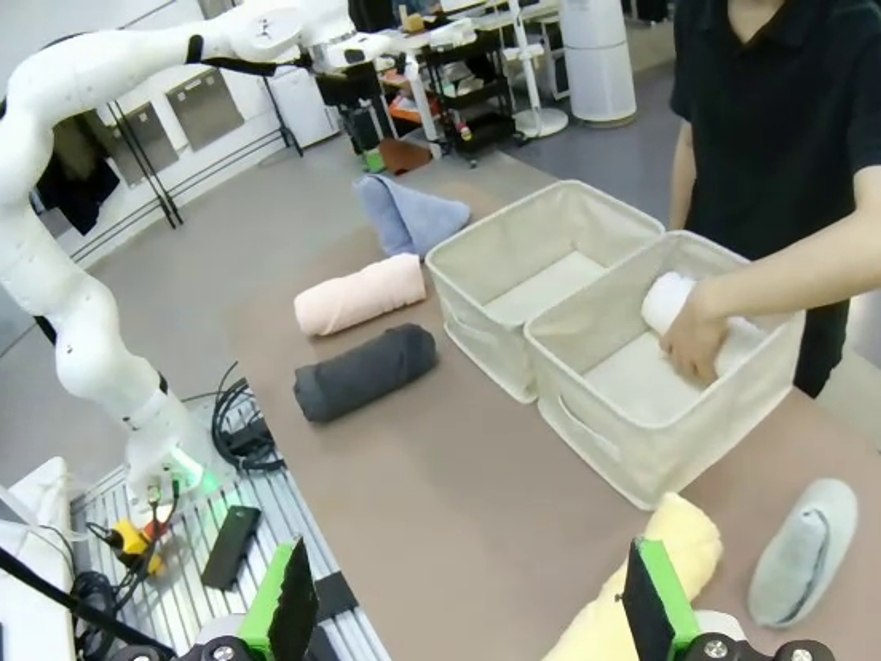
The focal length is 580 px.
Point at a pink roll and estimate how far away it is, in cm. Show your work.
Location: (337, 304)
Endpoints: (352, 274), (369, 318)
Size in pixels = sqrt((369 - 352)**2 + (318 - 274)**2) = 47 px
Actual size ~ 7.6 cm
Depth = focal length * actual size / size in pixels = 580 * 7.6 / 47 = 93.8 cm
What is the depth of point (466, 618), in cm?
59.0
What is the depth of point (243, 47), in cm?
68.4
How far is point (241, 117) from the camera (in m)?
3.739
